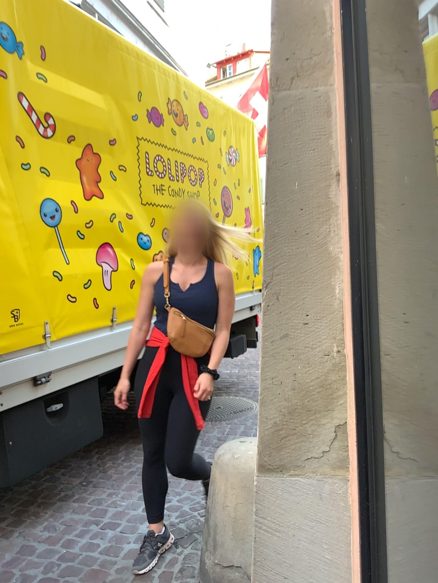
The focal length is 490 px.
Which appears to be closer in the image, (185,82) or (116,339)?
(116,339)

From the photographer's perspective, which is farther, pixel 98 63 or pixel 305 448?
pixel 98 63

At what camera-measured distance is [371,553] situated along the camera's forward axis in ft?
3.29

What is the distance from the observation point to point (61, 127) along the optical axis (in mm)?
2584

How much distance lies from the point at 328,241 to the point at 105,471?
2486mm

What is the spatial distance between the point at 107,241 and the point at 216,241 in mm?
996

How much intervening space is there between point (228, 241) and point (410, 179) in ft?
3.96

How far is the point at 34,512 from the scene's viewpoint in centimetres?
257

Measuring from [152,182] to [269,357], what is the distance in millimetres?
2461

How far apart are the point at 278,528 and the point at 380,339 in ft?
1.65

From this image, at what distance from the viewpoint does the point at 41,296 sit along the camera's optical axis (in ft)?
7.87

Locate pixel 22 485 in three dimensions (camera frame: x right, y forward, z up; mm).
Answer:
(-1165, 2879, -1156)

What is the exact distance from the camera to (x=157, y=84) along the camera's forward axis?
3471mm

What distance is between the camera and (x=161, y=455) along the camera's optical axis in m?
2.16

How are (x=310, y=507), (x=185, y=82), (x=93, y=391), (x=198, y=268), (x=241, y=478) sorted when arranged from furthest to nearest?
(x=185, y=82), (x=93, y=391), (x=198, y=268), (x=241, y=478), (x=310, y=507)

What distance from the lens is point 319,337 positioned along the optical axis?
3.74ft

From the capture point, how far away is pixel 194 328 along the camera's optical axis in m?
2.06

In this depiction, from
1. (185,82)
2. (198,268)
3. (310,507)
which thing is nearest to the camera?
(310,507)

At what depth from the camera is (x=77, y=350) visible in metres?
2.65

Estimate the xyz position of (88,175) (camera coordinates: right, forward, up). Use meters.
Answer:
(-0.74, 2.77, 0.65)

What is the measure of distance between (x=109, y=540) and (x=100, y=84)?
247 cm

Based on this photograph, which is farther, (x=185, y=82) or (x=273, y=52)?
(x=185, y=82)

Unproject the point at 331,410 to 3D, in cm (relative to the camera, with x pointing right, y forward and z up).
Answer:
(26, 113, -28)
